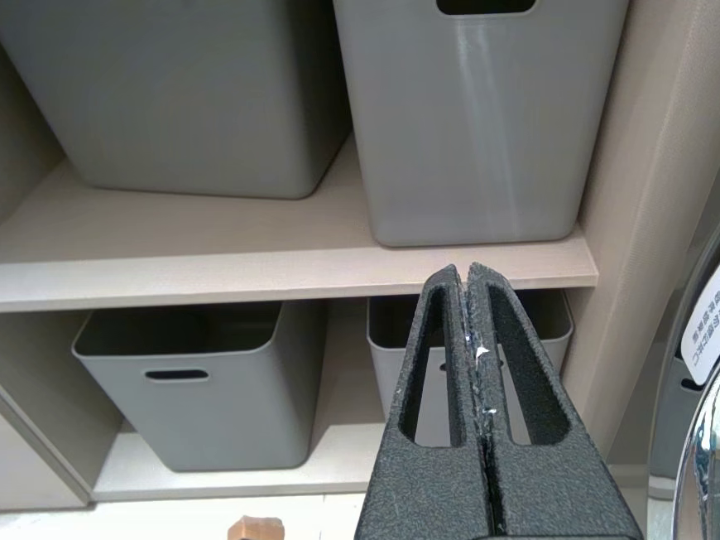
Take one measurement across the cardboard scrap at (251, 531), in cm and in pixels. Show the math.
Actual size ≈ 8.4 cm
Edge pixels: (227, 534), (283, 529)
Apparent size = √((283 − 227)² + (534 − 529)²) = 56 px
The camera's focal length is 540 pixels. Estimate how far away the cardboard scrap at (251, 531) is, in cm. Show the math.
Distance = focal length × actual size ÷ apparent size = 540 × 8.4 ÷ 56 = 81.0 cm
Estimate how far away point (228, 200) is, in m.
0.693
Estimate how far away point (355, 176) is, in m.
0.721
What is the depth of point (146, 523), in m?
0.836
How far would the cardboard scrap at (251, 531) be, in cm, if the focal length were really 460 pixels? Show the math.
Distance = focal length × actual size ÷ apparent size = 460 × 8.4 ÷ 56 = 69.0 cm
